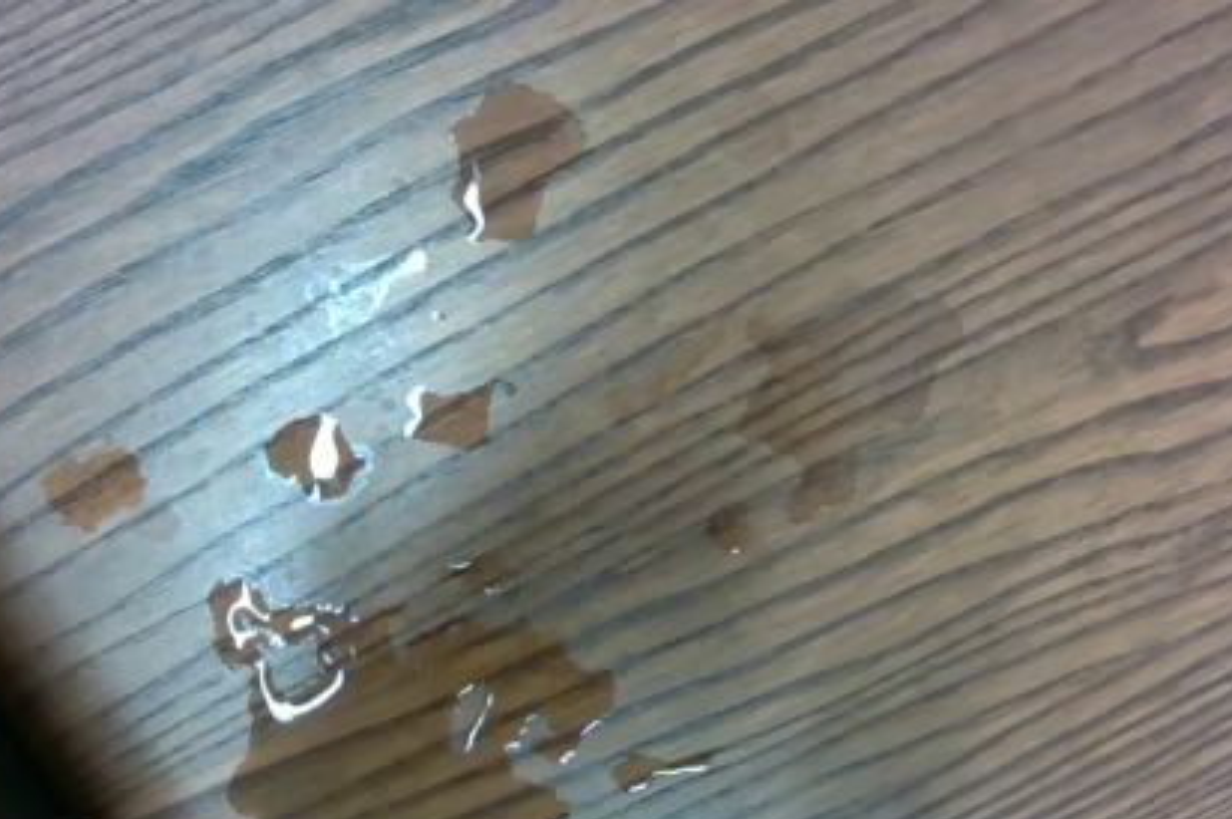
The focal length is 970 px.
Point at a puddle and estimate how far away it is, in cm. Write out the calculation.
Pixel: (524, 136)
Edge pixels: (470, 219), (544, 96)
Size in the image = √((544 - 470)² + (219 - 96)²) = 144 px
Real size ≈ 2.8 cm
Depth = focal length · real size / size in the image = 970 · 2.8 / 144 = 18.9 cm
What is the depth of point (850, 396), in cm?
20.1
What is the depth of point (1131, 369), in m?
0.21
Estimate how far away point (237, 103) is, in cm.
18.3
